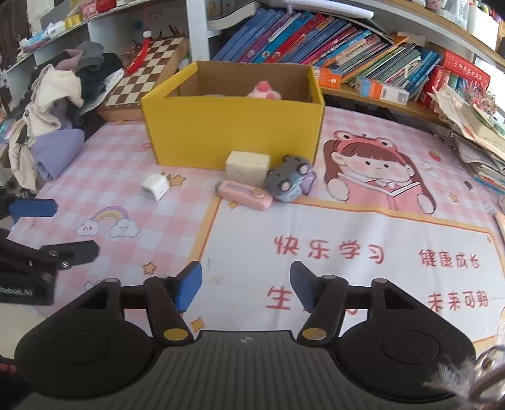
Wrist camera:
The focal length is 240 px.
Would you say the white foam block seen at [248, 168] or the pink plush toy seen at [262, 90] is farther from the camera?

The pink plush toy is the farther one.

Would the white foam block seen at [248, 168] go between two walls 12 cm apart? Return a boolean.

True

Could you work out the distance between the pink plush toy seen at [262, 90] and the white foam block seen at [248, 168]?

Looks like 0.17 m.

